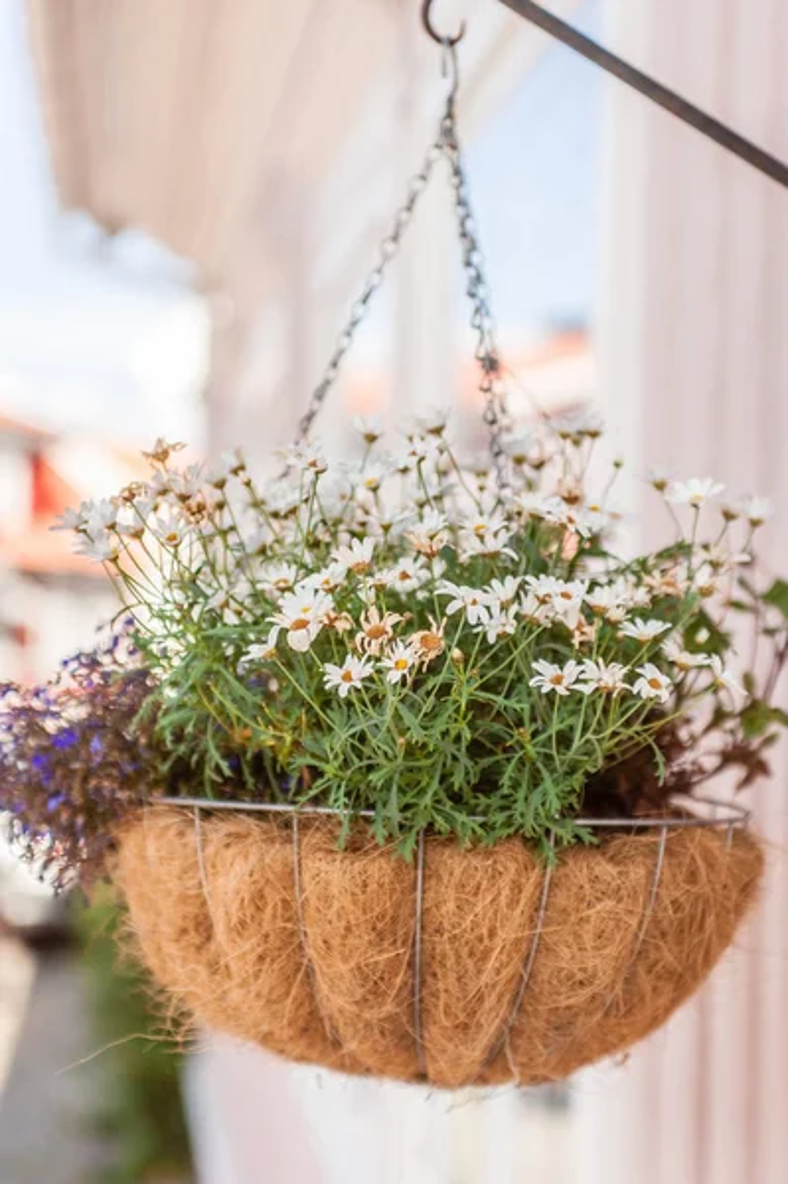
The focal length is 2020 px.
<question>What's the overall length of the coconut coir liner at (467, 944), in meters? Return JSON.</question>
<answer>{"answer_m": 0.281}</answer>
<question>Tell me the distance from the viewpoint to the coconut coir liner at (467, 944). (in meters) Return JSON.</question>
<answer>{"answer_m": 0.944}</answer>
